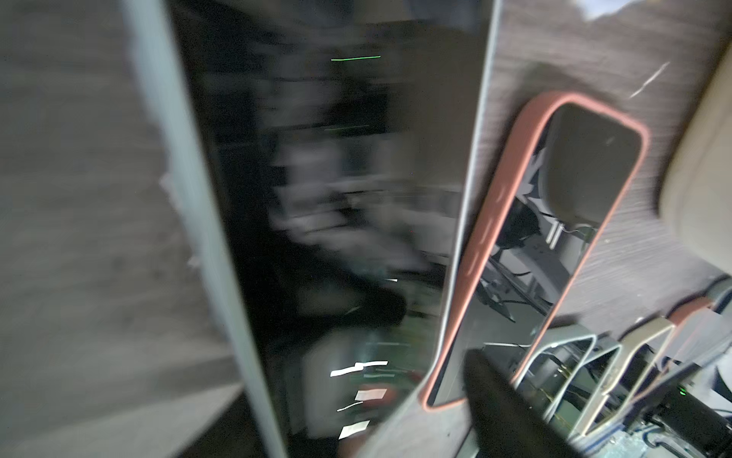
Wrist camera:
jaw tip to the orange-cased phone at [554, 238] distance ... 4.0 inches
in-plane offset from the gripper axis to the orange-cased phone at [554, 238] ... right: 3.5 inches, up: 1.0 inches
